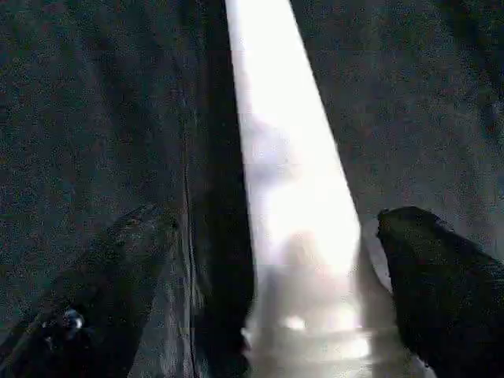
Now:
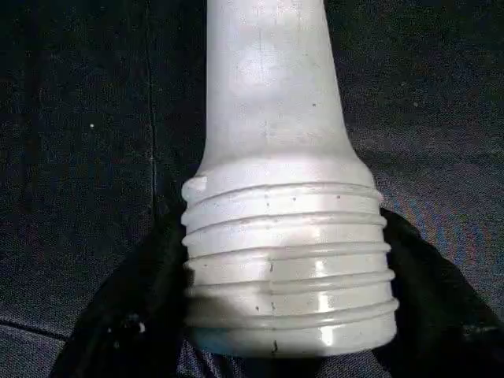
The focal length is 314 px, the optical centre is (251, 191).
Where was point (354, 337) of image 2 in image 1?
out of view
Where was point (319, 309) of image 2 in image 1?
out of view
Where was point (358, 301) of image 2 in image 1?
out of view
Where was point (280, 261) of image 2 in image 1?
out of view
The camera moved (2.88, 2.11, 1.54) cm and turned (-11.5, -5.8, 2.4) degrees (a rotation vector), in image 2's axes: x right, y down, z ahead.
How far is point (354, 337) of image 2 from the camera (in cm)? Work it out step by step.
Same point in image 1: out of view, so can't triangulate
Depth by eye: about 6.8 cm
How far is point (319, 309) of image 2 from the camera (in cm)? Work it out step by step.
Same point in image 1: out of view, so can't triangulate
Depth by eye: about 6.6 cm
